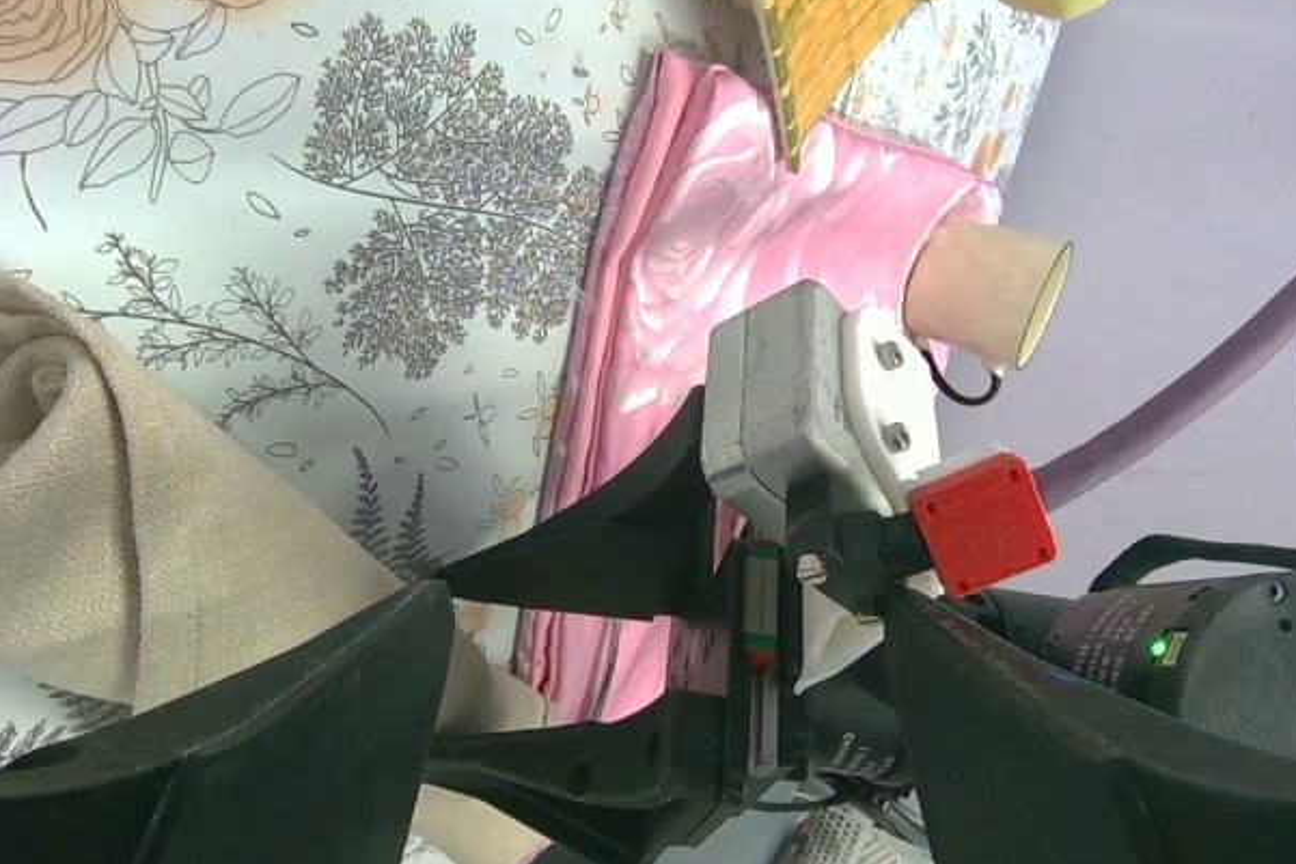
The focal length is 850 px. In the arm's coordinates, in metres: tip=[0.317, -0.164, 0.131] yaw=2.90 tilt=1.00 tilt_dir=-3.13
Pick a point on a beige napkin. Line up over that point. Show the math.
Beige napkin: pixel (167, 565)
Going straight down, the gripper lands at: (261, 406)
Gap right in the image: about -0.046 m
Gap up in the image: about 0.001 m
Image right, in the arm's axes = (cos(yaw), sin(yaw)) = (cos(2.90), sin(2.90)) = (-0.971, 0.239)
Image up, in the arm's axes = (-sin(yaw), cos(yaw)) = (-0.239, -0.971)
Move = gap right * image right + gap up * image up = -0.046 * (-0.971, 0.239) + 0.001 * (-0.239, -0.971) = (0.044, -0.012) m
Target = tip + move = (0.317, -0.164) + (0.044, -0.012) = (0.361, -0.176) m
Length of the move = sqrt(0.044^2 + (-0.012)^2) = 0.046 m
Already lined up (within 0.02 m)? 0.046 >= 0.02, so no
